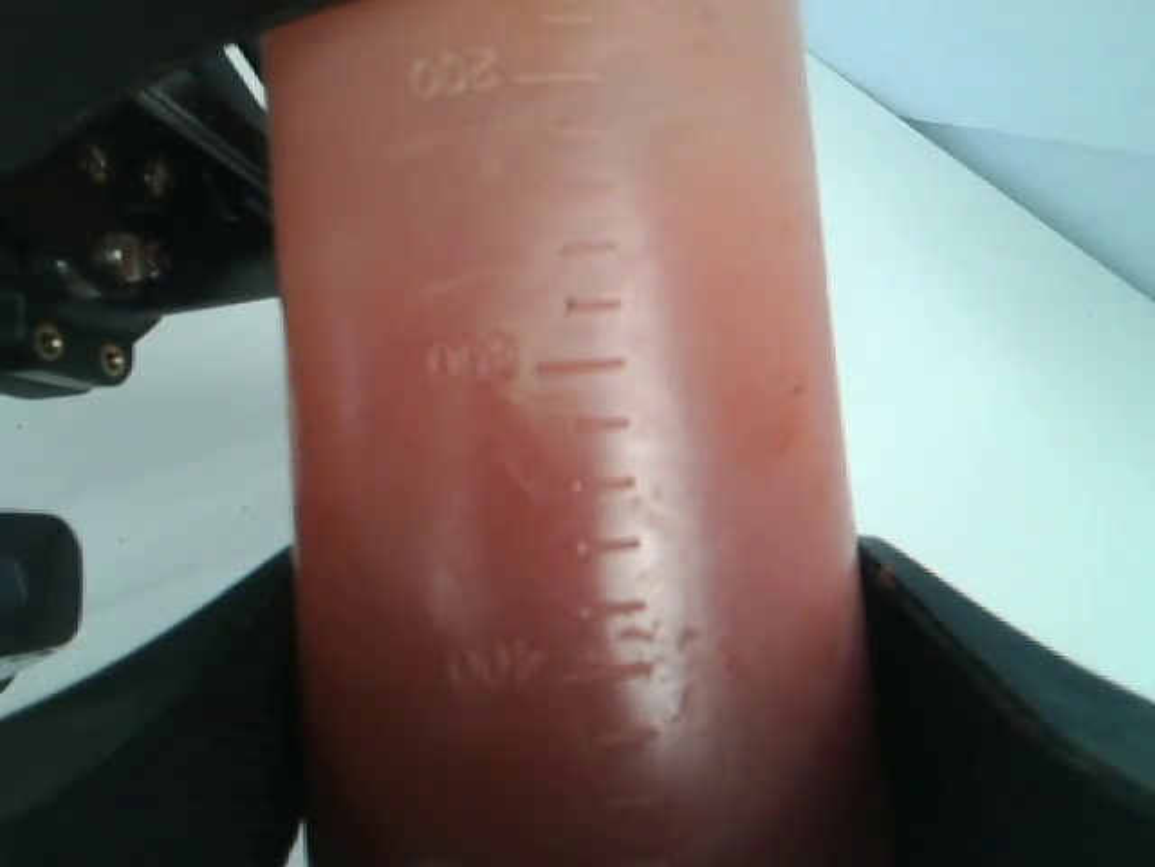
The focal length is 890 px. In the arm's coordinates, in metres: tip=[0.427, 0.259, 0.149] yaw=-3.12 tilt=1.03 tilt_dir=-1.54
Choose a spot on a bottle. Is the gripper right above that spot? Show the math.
Bottle: pixel (583, 654)
Spot straight below the gripper: (587, 648)
Offset right in the image ≈ 0.000 m
Offset up in the image ≈ -0.018 m
Image right, in the arm's axes = (cos(yaw), sin(yaw)) = (cos(-3.12), sin(-3.12)) = (-1.000, -0.022)
Image up, in the arm's axes = (-sin(yaw), cos(yaw)) = (0.022, -1.000)
Move = offset right × image right + offset up × image up = 0.000 × (-1.000, -0.022) + (-0.018) × (0.022, -1.000) = (0.000, 0.018) m
Target = tip + move = (0.427, 0.259) + (0.000, 0.018) = (0.427, 0.277) m
Distance to move = √(0.000² + 0.018²) = 0.018 m
Lined up (within 0.02 m)? 0.018 < 0.02, so yes
